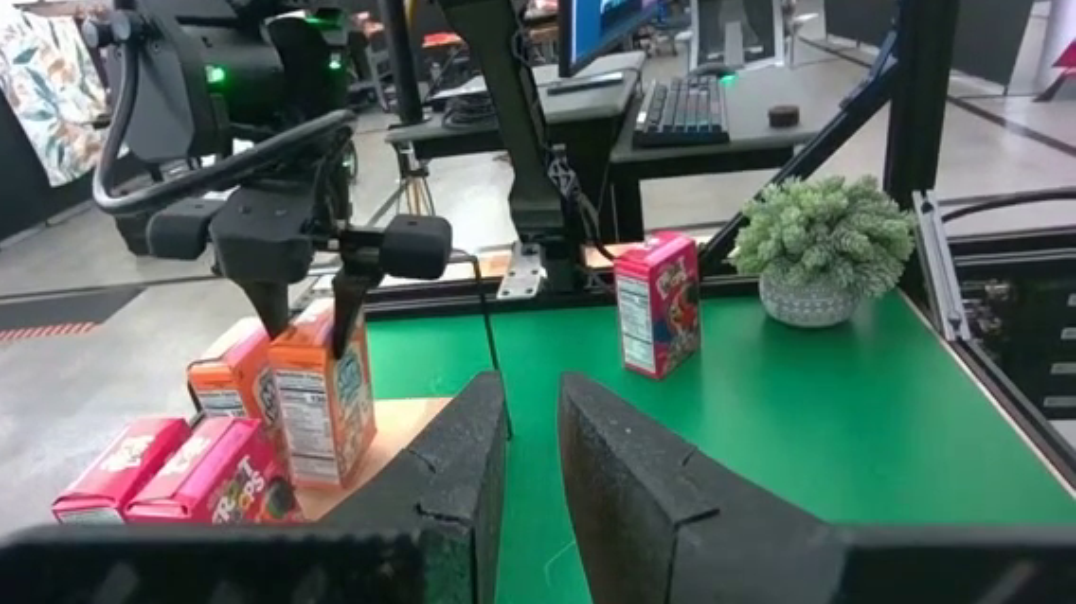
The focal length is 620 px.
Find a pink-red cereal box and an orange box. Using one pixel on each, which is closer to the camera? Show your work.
Pink-red cereal box: pixel (656, 266), depth ≈ 54.8 cm
Orange box: pixel (324, 394), depth ≈ 41.4 cm
Depths: 41.4 < 54.8
Closer: orange box
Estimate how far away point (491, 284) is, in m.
0.817
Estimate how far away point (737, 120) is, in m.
1.110
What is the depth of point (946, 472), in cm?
43.5
